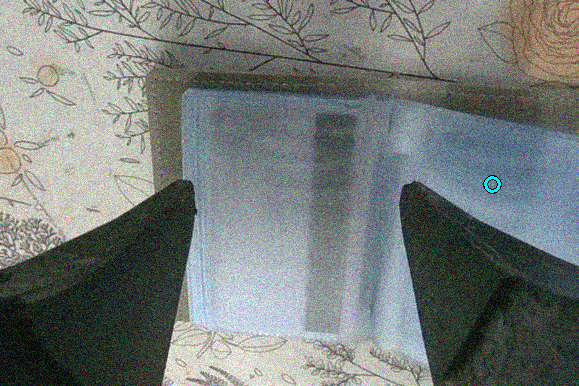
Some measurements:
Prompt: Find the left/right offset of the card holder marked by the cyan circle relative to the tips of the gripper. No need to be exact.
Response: Roughly 62 millimeters to the right.

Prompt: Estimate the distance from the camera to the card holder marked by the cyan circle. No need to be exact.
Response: The camera is 154 millimeters from the card holder marked by the cyan circle.

